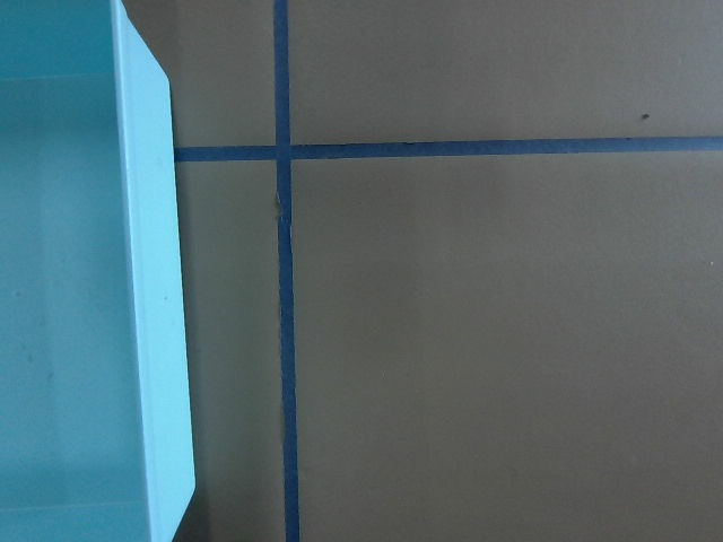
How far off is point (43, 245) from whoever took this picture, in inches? 14.5 in
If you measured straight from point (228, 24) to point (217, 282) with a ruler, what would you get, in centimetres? 18.4 cm
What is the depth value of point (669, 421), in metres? 0.383 m
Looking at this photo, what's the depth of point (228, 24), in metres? 0.370 m
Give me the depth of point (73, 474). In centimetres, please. 37.0 cm
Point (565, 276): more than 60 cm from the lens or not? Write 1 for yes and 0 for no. 0
